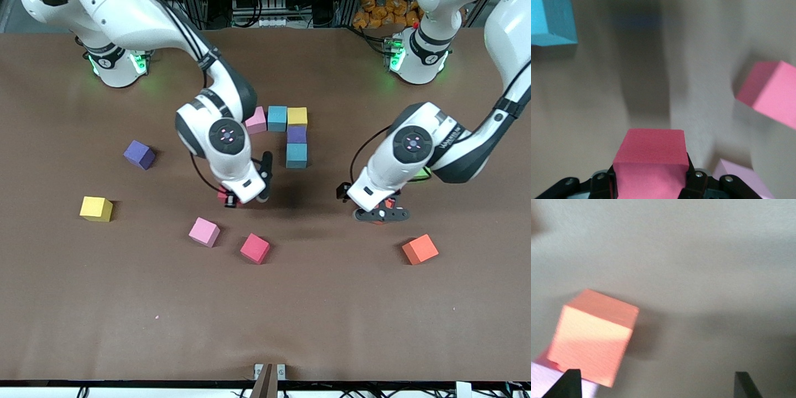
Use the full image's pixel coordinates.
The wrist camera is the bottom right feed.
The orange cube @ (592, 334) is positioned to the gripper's left.
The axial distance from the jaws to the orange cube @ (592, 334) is 2.3 inches.
